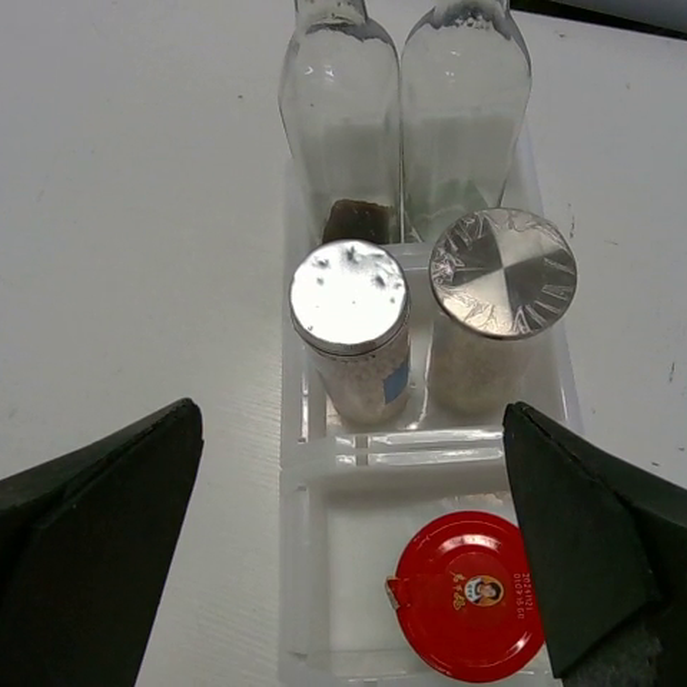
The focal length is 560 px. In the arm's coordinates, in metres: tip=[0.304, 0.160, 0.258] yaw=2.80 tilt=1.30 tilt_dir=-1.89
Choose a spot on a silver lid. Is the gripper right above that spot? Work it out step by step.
Silver lid: at (504, 279)
Where the gripper would land: (390, 522)
Gap right in the image ~ 0.060 m
Gap up in the image ~ 0.091 m
Image right, in the arm's axes = (cos(yaw), sin(yaw)) = (cos(2.80), sin(2.80)) = (-0.942, 0.335)
Image up, in the arm's axes = (-sin(yaw), cos(yaw)) = (-0.335, -0.942)
Move = gap right * image right + gap up * image up = 0.060 * (-0.942, 0.335) + 0.091 * (-0.335, -0.942) = (-0.087, -0.066) m
New position = tip + move = (0.304, 0.160) + (-0.087, -0.066) = (0.217, 0.094) m
Length of the move = sqrt((-0.087)**2 + (-0.066)**2) = 0.109 m
Lined up (within 0.02 m)? 0.109 >= 0.02, so no
